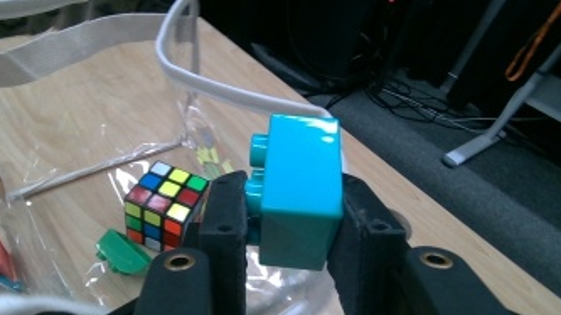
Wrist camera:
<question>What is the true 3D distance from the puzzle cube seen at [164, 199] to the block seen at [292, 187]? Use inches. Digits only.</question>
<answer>9.2</answer>
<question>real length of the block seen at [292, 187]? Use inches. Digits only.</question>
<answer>1.8</answer>
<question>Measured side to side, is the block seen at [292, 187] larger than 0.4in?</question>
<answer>Yes</answer>
